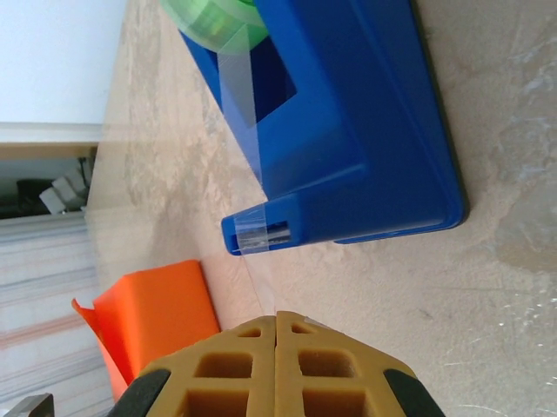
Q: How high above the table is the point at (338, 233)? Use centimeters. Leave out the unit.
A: 5.6
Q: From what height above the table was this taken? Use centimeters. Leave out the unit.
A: 12.0
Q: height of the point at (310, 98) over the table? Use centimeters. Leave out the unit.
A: 5.2
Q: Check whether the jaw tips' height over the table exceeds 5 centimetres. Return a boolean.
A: True
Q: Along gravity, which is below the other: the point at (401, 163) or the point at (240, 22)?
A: point at (401, 163)
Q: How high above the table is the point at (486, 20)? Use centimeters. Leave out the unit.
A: 0.0
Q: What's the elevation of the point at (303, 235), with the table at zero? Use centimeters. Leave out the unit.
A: 6.6
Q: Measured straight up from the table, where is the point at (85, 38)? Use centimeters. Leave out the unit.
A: 2.4
